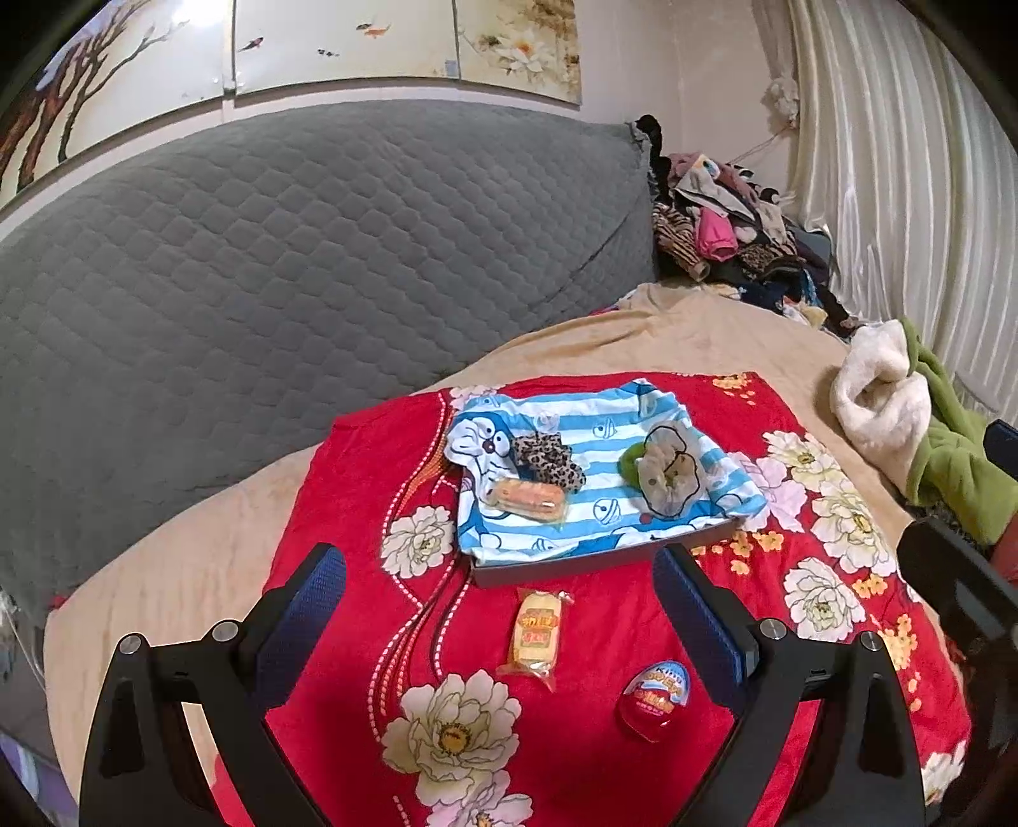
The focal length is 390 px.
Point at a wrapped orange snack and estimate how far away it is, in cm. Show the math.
Pixel: (532, 500)
Edges: (489, 492), (566, 507)
Span in pixels = sqrt((566 - 489)**2 + (507 - 492)**2) = 78 px
Physical span ~ 9.1 cm
Depth = focal length * physical span / span in pixels = 390 * 9.1 / 78 = 45.5 cm
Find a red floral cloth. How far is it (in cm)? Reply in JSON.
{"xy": [573, 732], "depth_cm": 25.7}
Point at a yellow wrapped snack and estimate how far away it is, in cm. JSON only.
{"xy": [538, 637], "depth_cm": 31.3}
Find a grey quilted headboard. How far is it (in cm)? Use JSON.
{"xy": [287, 255], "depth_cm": 51.9}
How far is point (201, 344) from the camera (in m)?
0.462
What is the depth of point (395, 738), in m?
0.256
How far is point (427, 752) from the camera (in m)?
0.248
